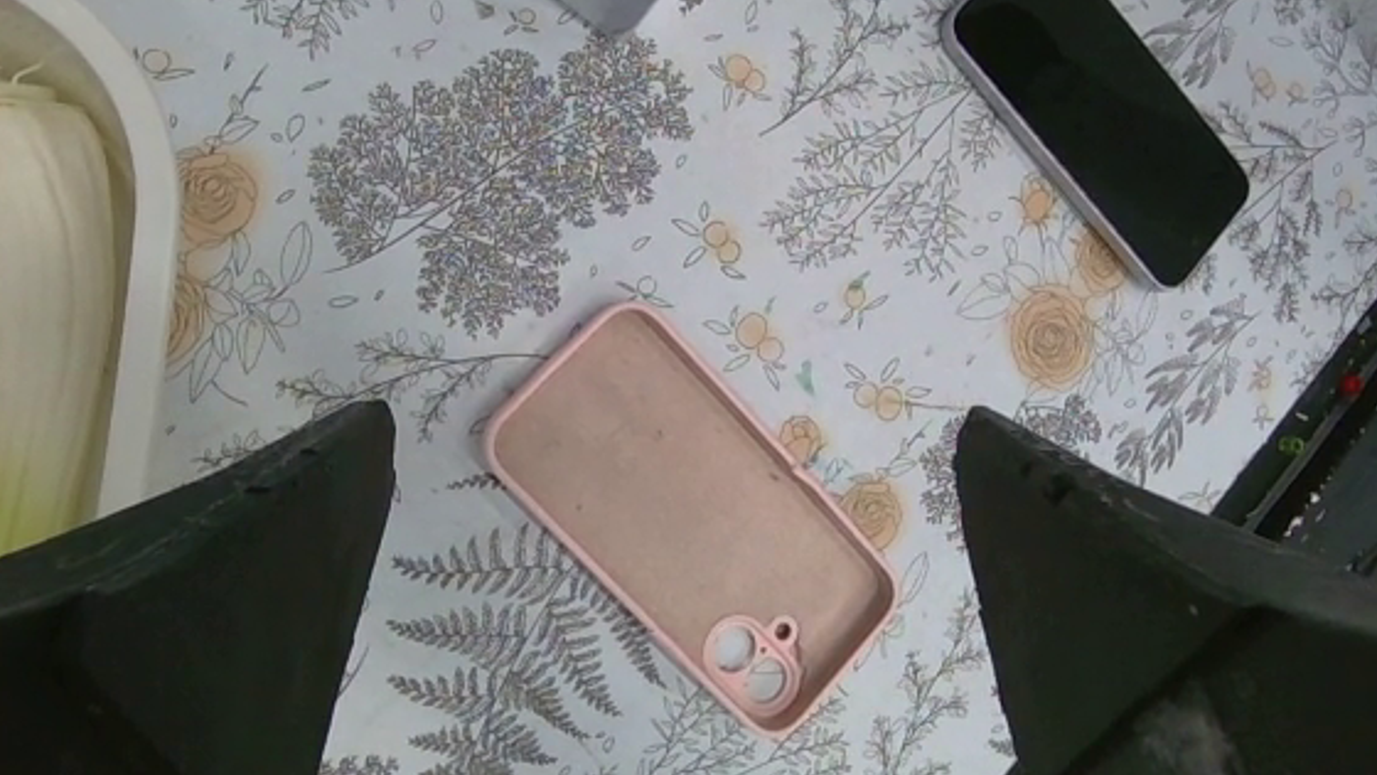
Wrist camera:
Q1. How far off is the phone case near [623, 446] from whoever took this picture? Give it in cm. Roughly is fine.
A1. 33 centimeters

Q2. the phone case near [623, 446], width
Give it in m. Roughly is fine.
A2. 0.07 meters

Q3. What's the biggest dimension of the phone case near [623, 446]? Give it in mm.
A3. 151 millimeters

